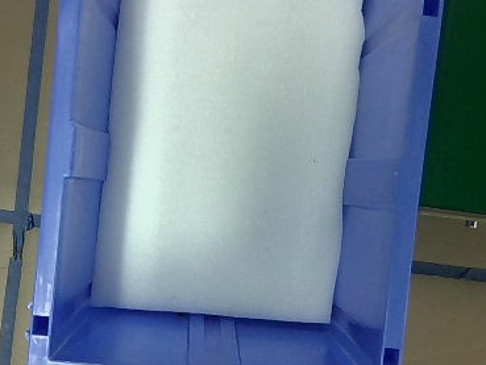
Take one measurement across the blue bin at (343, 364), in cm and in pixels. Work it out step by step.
Physical size ≈ 19.7 cm
Opposite edges: (50, 119), (423, 153)
Size in pixels = √((423 − 50)² + (153 − 119)²) = 375 px
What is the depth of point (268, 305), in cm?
42.3
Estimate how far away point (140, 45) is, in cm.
41.7
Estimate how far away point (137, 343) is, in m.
0.365
